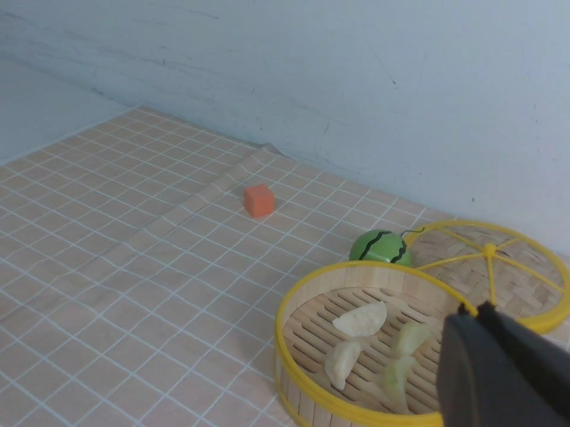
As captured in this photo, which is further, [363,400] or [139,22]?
[139,22]

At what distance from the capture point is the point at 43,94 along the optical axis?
3.924ft

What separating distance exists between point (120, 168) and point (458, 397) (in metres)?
0.908

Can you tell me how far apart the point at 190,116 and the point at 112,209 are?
1.043ft

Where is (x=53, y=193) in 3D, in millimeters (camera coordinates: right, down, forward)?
(-376, -32, 862)

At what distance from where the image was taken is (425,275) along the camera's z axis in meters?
0.606

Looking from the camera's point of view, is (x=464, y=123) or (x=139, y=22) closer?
(x=464, y=123)

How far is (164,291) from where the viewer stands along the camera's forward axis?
0.672 meters

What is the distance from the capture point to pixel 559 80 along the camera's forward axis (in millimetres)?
675

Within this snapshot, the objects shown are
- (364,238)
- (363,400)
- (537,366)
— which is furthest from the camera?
(364,238)

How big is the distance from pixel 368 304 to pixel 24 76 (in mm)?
1083

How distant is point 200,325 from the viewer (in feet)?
2.046

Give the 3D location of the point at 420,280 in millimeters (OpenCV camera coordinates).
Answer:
(151, 76, 611)

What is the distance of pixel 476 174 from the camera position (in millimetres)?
798

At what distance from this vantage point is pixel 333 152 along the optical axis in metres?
0.917

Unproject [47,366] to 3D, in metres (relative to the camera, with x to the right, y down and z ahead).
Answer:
(-0.256, 0.166, 0.571)

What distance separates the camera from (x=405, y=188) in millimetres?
875

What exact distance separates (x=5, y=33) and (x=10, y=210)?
2.244 ft

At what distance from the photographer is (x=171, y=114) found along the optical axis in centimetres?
109.7

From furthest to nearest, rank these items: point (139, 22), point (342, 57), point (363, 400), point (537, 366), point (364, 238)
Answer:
point (139, 22)
point (342, 57)
point (364, 238)
point (363, 400)
point (537, 366)

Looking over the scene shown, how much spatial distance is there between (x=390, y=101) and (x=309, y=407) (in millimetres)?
493

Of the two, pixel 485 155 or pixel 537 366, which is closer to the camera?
pixel 537 366

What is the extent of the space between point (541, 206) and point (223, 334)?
1.564 feet
